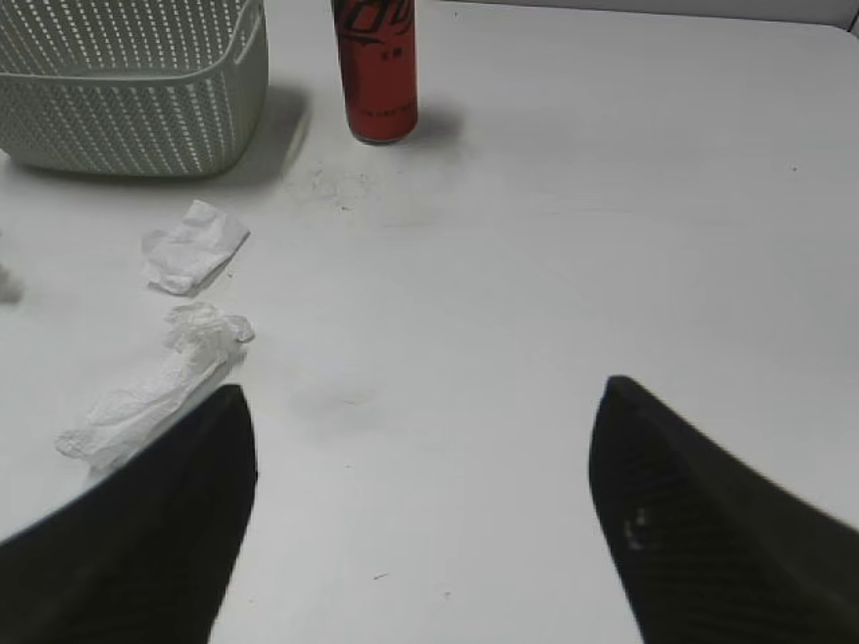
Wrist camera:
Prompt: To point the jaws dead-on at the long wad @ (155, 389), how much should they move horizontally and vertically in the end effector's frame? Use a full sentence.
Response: The in-plane displacement from the gripper axis to the long wad @ (155, 389) amounts to 14 cm to the left and 12 cm down.

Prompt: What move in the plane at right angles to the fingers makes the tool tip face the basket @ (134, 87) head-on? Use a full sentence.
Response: The in-plane displacement between the gripper axis and the basket @ (134, 87) amounts to 17 cm to the left and 2 cm up.

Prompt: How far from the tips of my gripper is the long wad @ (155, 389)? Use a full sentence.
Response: The separation between the fingertips and the long wad @ (155, 389) measures 27 cm.

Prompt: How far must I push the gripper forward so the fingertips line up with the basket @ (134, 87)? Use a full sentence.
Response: The axial distance from the jaws to the basket @ (134, 87) is 33 cm.

